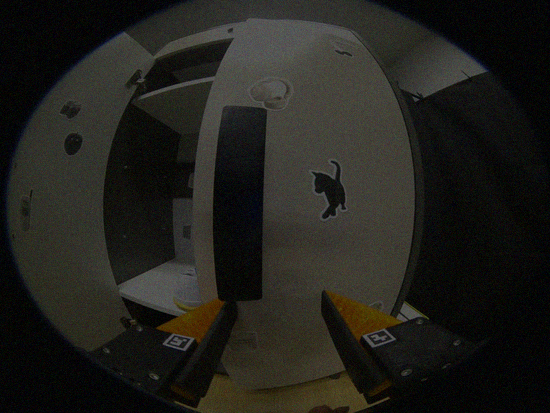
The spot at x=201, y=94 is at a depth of 12 inches.
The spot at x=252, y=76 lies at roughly 6 inches from the camera.
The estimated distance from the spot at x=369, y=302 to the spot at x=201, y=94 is 20 inches.
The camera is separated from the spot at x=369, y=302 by 7 inches.
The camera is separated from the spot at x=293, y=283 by 6 inches.
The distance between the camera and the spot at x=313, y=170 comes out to 6 inches.
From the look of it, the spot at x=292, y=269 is 6 inches from the camera.
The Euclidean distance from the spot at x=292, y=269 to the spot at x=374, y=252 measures 4 inches.
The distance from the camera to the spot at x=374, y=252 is 7 inches.
